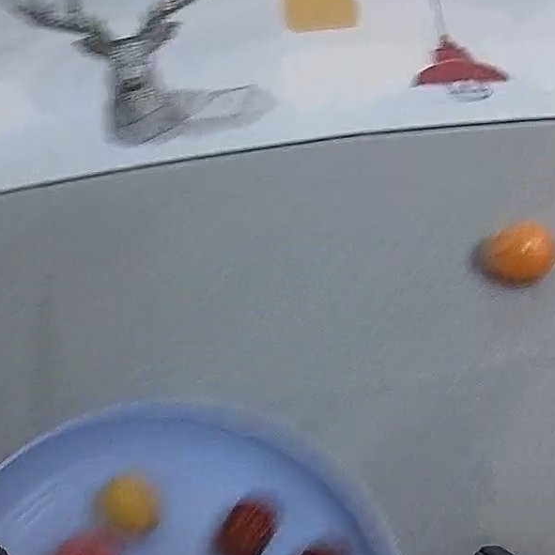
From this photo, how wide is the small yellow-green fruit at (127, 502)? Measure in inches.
1.1 inches.
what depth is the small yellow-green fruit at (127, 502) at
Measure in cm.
29.2 centimeters.
